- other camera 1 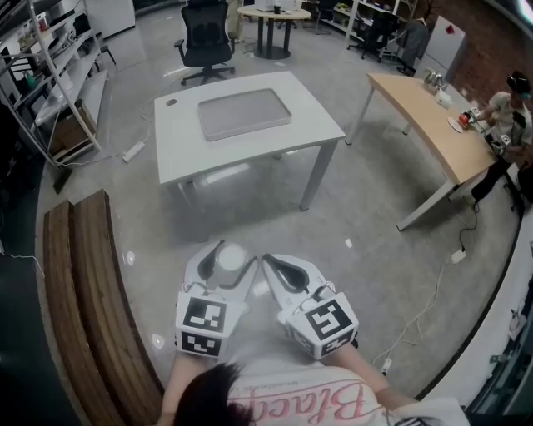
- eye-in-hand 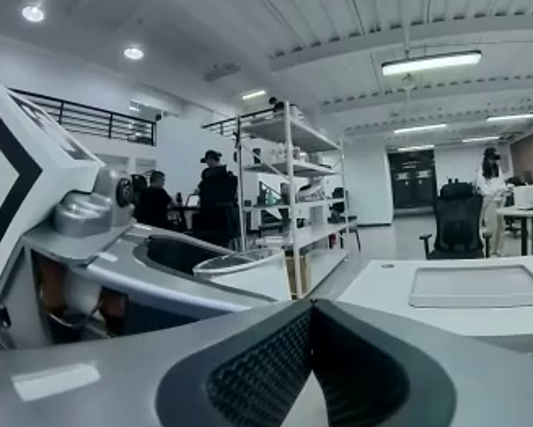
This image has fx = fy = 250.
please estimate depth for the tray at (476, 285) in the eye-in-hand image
~1.3 feet
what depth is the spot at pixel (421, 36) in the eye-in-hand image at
~4.5 feet
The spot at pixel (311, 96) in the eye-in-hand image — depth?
~9.9 feet
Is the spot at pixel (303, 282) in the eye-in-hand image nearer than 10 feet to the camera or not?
yes
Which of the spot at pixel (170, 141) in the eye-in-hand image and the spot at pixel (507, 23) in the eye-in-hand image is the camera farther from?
the spot at pixel (170, 141) in the eye-in-hand image
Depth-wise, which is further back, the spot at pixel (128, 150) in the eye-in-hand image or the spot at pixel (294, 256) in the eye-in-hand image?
the spot at pixel (128, 150) in the eye-in-hand image
